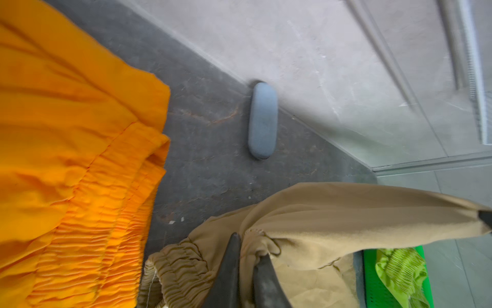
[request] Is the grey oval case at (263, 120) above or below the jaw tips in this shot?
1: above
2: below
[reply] 1
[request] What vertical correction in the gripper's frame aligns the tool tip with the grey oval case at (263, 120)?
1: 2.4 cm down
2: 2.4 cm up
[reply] 1
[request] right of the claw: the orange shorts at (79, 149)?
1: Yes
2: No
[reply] 2
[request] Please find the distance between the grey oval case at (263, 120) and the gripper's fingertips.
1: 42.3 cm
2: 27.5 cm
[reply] 2
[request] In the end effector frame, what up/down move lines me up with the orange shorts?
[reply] 1.4 cm up
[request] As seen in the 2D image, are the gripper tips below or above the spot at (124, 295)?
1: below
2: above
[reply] 2
